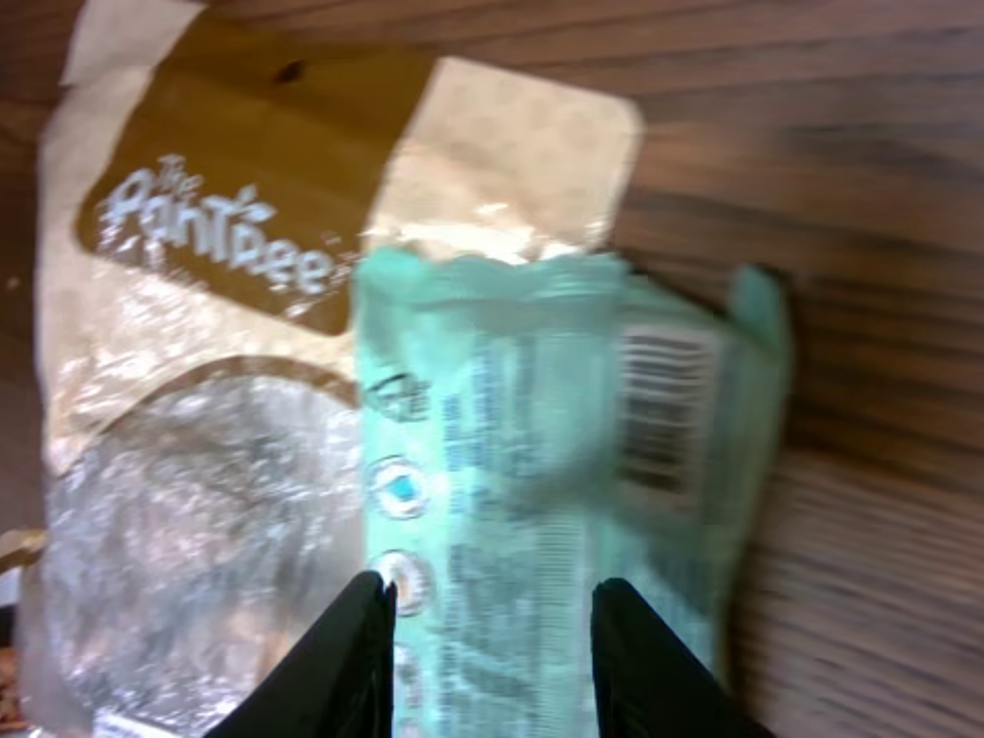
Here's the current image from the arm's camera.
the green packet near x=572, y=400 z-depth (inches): 4
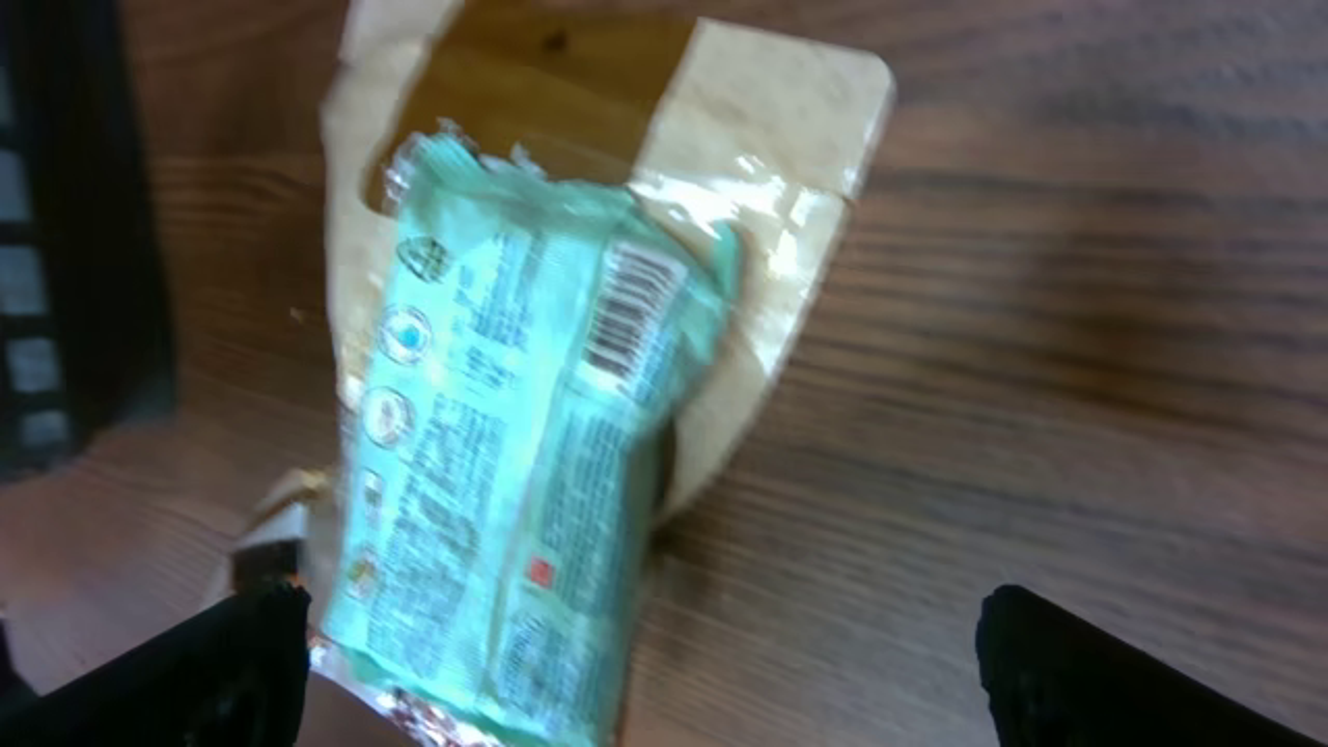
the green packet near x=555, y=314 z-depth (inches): 5
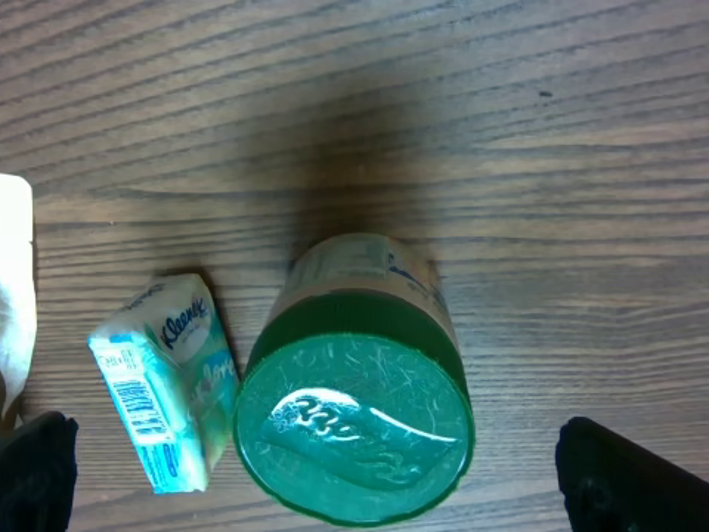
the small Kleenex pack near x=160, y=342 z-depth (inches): 7
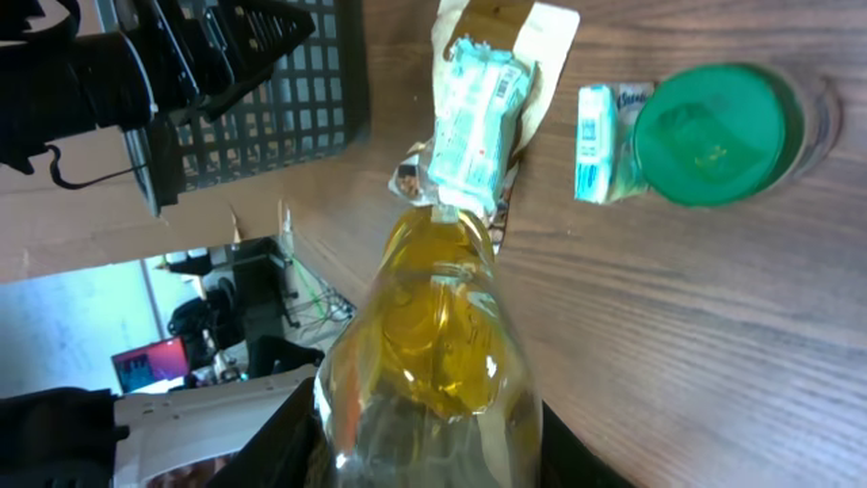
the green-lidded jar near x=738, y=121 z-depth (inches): 7
